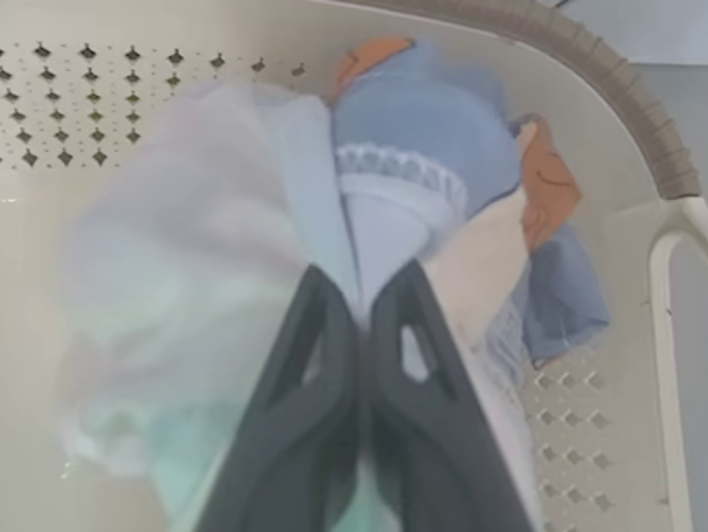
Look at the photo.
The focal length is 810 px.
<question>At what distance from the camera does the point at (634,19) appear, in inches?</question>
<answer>13.5</answer>
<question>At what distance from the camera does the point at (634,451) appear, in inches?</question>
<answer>9.6</answer>
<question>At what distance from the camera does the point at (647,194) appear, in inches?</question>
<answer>9.4</answer>
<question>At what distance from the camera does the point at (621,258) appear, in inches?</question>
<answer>9.7</answer>
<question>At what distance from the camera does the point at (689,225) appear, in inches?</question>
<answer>9.0</answer>
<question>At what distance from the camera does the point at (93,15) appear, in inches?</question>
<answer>9.1</answer>
